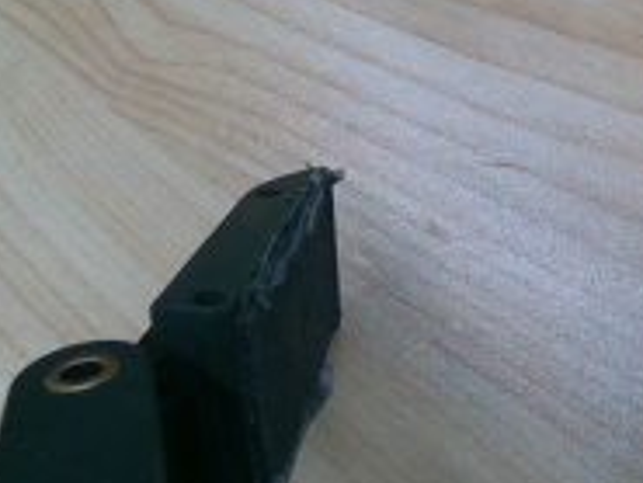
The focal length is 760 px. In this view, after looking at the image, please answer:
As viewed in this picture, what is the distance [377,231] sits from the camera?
0.376ft

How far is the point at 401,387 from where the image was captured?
10.4cm

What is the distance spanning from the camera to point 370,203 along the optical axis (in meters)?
0.117

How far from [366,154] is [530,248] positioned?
3.0 cm

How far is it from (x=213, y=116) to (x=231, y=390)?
0.070m

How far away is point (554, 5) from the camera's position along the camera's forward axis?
12.8 cm

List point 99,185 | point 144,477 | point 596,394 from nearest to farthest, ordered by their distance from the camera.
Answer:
point 144,477, point 596,394, point 99,185

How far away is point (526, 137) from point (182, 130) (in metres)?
0.056

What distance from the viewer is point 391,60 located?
128 millimetres

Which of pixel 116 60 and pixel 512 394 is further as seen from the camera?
pixel 116 60

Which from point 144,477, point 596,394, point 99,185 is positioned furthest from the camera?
point 99,185

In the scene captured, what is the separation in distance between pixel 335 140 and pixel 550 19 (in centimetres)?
4.4

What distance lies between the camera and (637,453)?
0.307 ft

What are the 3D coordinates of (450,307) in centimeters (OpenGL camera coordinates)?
(1.8, -0.9, -10.7)

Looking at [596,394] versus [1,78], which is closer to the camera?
[596,394]

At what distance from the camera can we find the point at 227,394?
0.228ft

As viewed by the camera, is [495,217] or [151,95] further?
[151,95]

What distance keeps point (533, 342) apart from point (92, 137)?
0.256ft

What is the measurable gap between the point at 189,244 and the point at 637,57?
0.260 feet

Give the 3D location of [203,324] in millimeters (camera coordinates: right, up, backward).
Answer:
(-9, -7, -68)

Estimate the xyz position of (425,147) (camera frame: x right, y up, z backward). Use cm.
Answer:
(1.7, 1.5, -12.0)

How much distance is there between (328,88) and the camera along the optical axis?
12.8cm

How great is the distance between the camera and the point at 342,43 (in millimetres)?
132
